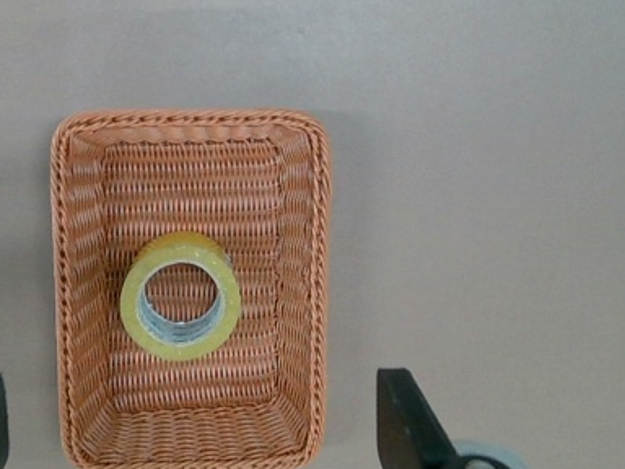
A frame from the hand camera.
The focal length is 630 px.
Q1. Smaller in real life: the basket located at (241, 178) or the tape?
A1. the tape

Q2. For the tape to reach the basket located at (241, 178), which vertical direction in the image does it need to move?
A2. up

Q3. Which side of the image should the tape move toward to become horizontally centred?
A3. right

